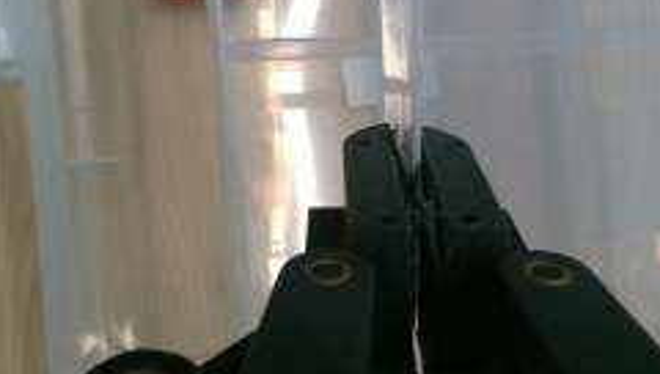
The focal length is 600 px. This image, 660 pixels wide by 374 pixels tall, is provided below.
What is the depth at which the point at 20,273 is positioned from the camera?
0.255 meters

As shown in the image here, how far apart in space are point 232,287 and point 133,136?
0.268ft

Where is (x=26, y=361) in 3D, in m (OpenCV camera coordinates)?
(-0.126, 0.072, 0.258)

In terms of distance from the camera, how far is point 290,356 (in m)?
0.063

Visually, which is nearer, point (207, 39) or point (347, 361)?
point (347, 361)

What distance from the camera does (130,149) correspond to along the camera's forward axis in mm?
265

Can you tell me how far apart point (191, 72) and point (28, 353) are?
0.137 metres

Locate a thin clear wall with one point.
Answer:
[397,15]

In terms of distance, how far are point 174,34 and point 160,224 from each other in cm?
8.6

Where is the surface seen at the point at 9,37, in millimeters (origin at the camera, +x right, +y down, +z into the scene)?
(-89, -42, 165)

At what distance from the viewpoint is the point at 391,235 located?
85 mm

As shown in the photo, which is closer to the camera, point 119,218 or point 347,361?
point 347,361

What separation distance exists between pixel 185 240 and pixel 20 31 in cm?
13.0

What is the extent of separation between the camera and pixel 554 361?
6.2 cm

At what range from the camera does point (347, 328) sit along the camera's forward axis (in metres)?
0.067

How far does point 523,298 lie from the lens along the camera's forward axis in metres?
0.071

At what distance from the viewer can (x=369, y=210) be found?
3.48 inches
